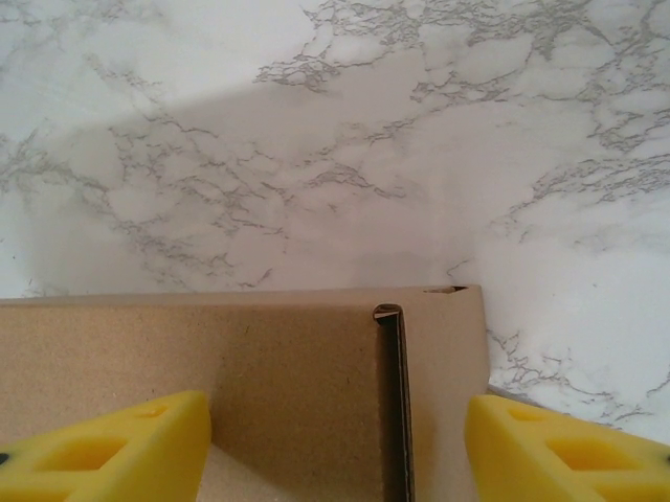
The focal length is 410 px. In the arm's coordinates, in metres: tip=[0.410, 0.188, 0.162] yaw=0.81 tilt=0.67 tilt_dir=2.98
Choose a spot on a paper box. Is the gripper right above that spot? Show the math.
Paper box: pixel (242, 388)
Going straight down, the gripper lands at: (337, 413)
Offset right in the image ≈ -0.023 m
Offset up in the image ≈ 0.004 m
Image right, in the arm's axes = (cos(yaw), sin(yaw)) = (cos(0.81), sin(0.81)) = (0.689, 0.724)
Image up, in the arm's axes = (-sin(yaw), cos(yaw)) = (-0.724, 0.689)
Move = offset right × image right + offset up × image up = -0.023 × (0.689, 0.724) + 0.004 × (-0.724, 0.689) = (-0.019, -0.014) m
Target = tip + move = (0.410, 0.188) + (-0.019, -0.014) = (0.391, 0.174) m
Length of the move = √((-0.019)² + (-0.014)²) = 0.024 m
Lined up (within 0.02 m)? 0.024 ≥ 0.02, so no
